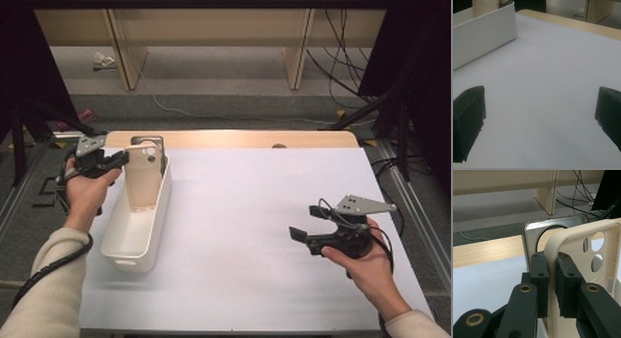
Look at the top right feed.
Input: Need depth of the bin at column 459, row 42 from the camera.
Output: approximately 13.0in
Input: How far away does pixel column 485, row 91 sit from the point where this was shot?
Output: approximately 11.6in
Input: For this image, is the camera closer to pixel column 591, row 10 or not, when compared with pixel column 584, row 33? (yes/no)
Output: no
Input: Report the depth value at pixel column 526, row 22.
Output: approximately 20.3in
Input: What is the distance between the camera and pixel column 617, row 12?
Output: approximately 82.9in
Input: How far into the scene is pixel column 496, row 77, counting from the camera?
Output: approximately 12.7in
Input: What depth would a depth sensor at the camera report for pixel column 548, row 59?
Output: approximately 13.7in
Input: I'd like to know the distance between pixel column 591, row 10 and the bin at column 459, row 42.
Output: approximately 69.7in
